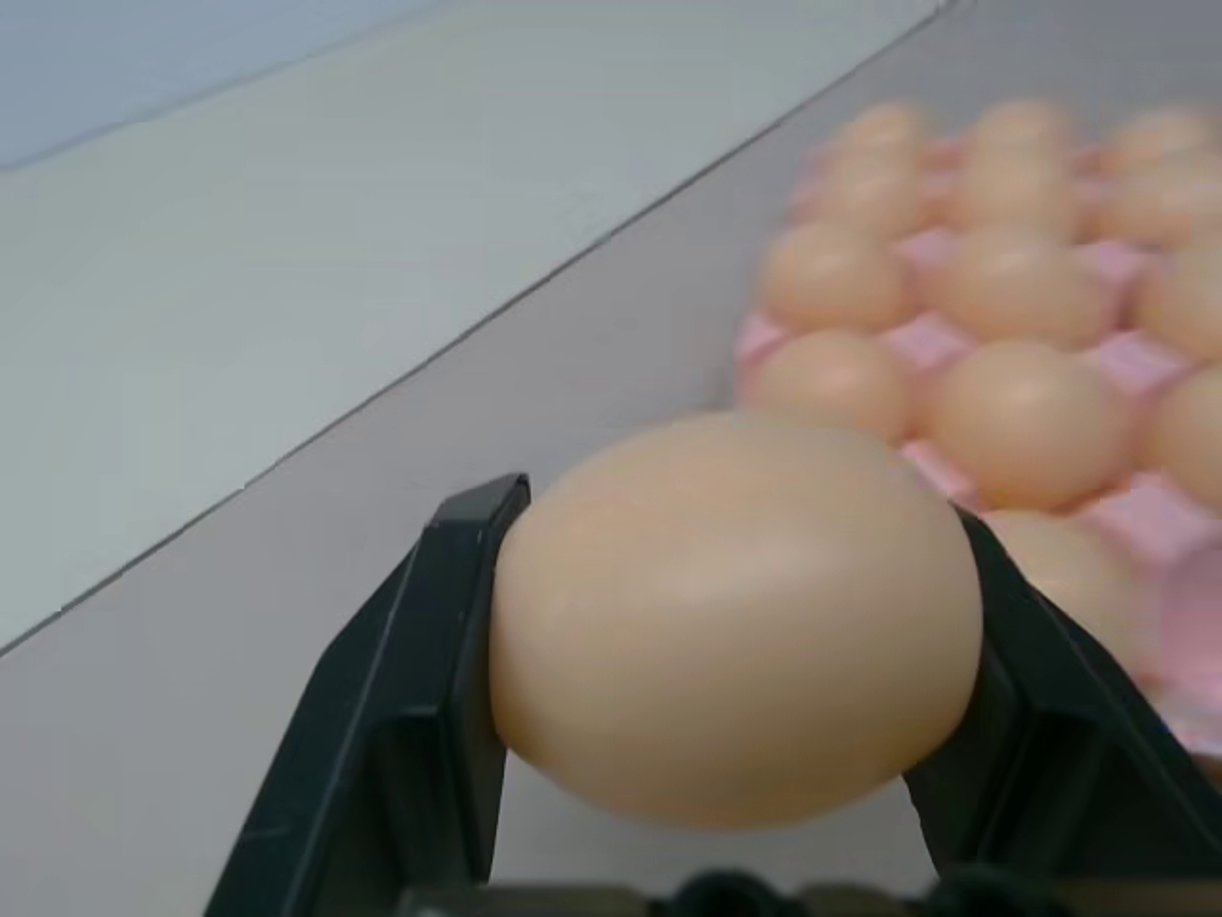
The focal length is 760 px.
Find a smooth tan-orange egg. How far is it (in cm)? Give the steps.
Pixel: (829, 276)
Opposite edges: (762, 276), (905, 276)
Size in the image = 905 - 762 = 143 px
Actual size ≈ 3.5 cm
Distance from the camera = focal length * actual size / size in the image = 760 * 3.5 / 143 = 18.6 cm
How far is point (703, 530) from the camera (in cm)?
6.5
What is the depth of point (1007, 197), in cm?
20.4
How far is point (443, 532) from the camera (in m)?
0.078
